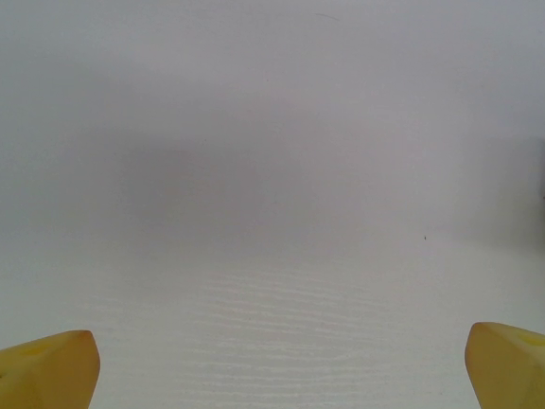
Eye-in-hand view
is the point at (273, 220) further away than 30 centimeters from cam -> No
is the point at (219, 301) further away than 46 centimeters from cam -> No
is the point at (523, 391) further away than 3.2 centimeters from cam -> Yes
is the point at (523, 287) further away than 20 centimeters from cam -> Yes
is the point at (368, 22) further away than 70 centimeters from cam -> No
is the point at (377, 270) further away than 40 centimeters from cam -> No
